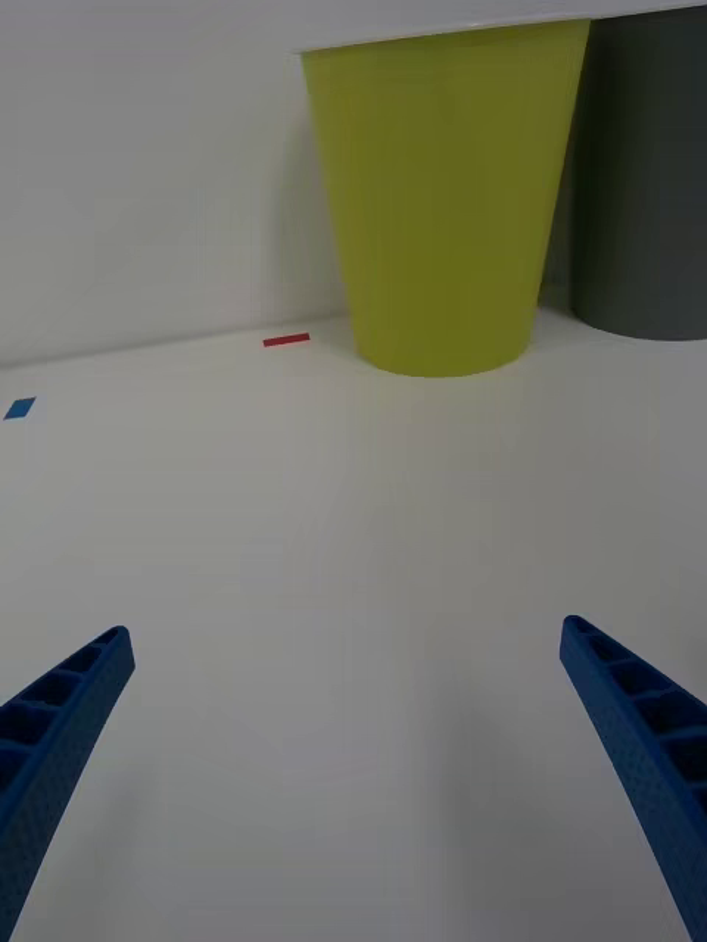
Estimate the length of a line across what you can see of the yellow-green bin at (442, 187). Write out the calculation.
Actual span ≈ 22.6 cm
Edges: (444, 33), (486, 368)
Span in the image = √((486 − 444)² + (368 − 33)²) = 338 px
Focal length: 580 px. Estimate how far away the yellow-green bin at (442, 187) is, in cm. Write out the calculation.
Distance = focal length × actual span / span in the image = 580 × 22.6 / 338 = 38.8 cm
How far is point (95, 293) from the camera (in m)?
0.54
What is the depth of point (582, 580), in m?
0.27
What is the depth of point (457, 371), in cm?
46.7
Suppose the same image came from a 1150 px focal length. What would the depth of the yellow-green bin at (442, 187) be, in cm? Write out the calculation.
Distance = focal length × actual span / span in the image = 1150 × 22.6 / 338 = 76.9 cm
